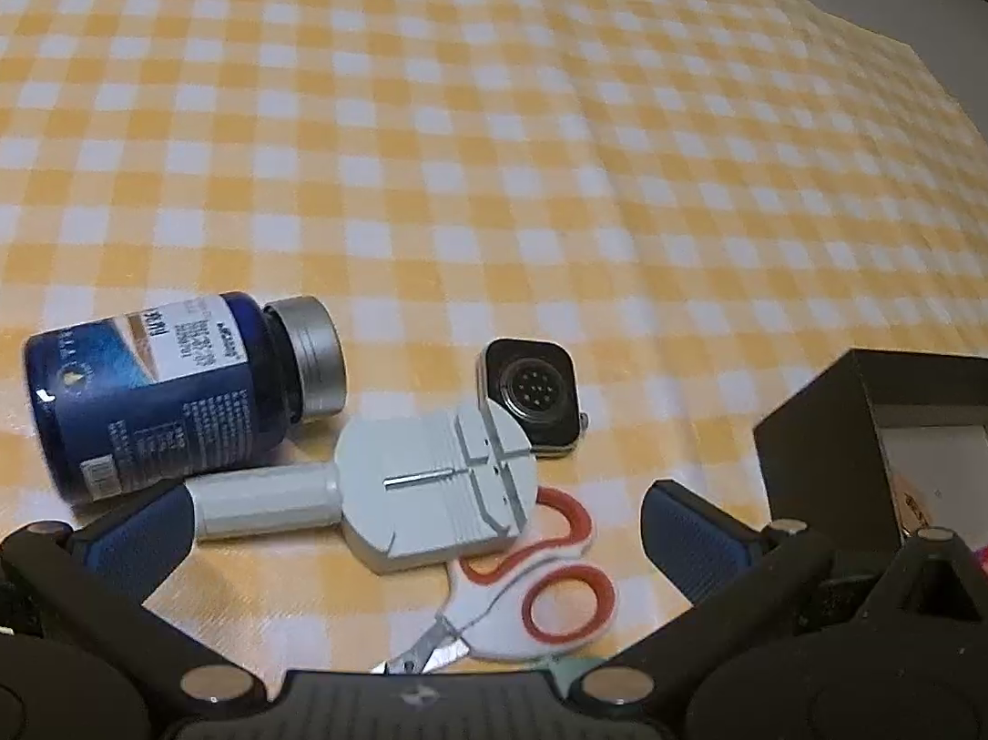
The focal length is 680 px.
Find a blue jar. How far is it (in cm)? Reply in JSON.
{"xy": [183, 388], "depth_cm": 17.5}
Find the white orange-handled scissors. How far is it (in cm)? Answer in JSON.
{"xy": [487, 618], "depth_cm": 20.3}
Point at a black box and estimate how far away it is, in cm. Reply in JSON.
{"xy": [921, 458], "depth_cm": 27.6}
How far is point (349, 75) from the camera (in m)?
0.334
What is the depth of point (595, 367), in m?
0.273
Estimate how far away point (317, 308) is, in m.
0.209
